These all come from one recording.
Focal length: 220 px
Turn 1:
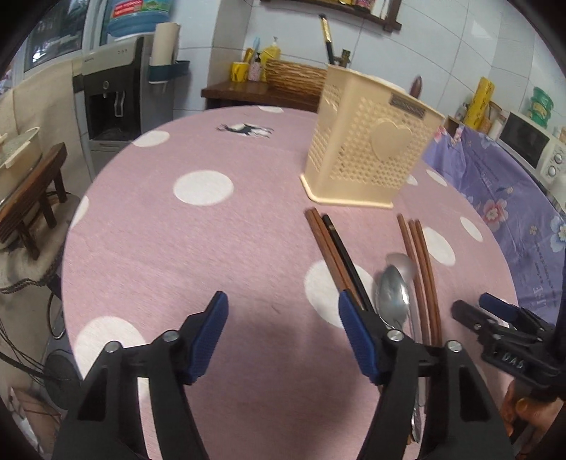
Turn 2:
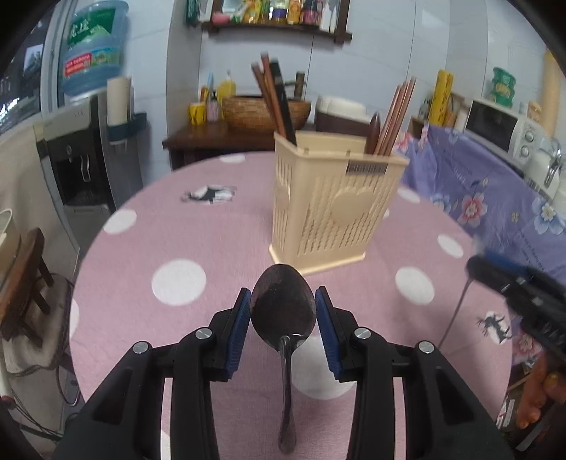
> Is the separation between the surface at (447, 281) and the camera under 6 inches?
no
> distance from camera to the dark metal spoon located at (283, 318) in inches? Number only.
4.2
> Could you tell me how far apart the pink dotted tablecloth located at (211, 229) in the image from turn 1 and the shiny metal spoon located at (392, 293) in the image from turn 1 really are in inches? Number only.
6.7
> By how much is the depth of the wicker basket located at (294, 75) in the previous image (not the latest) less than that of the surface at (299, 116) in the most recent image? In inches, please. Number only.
4.8
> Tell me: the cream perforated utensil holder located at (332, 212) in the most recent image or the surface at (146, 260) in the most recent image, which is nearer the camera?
cream perforated utensil holder located at (332, 212) in the most recent image
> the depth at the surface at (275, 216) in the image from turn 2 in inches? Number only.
10.1
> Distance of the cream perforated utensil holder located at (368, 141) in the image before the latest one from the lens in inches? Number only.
7.8
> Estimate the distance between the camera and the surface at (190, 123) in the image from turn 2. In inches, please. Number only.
35.7
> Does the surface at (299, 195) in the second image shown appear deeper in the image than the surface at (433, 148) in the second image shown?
no
